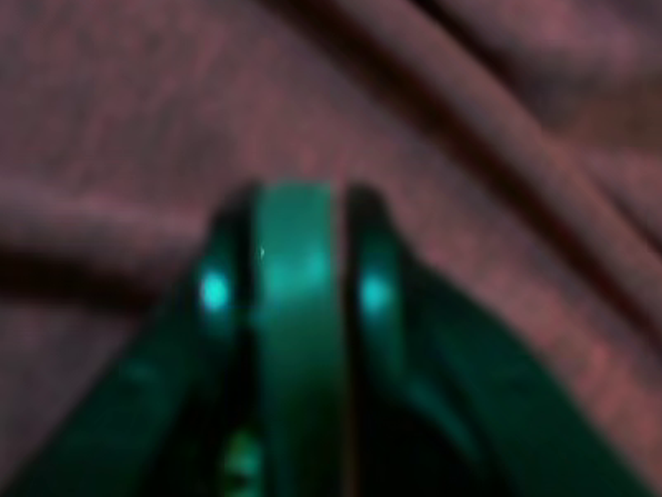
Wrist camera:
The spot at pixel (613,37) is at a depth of 14.0 cm.
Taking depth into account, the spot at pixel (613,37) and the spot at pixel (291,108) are 5.0 cm apart.
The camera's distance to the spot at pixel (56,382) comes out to 11.9 cm.
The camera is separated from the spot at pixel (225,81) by 13.2 cm.
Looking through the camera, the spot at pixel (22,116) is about 12.5 cm away.
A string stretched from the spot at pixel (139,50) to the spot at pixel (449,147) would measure 4.7 cm.
